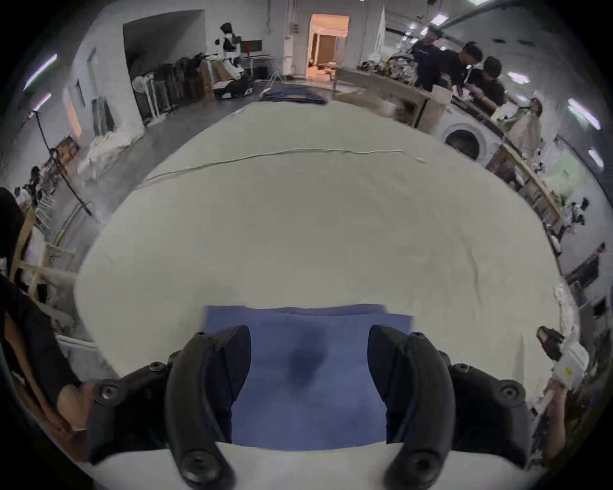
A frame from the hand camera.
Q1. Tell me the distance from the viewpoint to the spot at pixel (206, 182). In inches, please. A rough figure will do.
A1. 12 inches

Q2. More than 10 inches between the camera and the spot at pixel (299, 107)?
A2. yes

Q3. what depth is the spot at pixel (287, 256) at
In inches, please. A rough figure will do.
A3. 10 inches

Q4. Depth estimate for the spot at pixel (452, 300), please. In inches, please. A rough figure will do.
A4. 9 inches

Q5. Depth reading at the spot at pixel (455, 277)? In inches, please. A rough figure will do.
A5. 10 inches

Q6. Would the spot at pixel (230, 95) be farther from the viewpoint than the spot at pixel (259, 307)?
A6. yes

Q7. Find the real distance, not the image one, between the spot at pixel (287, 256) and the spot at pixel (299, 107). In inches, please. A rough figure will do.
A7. 24 inches

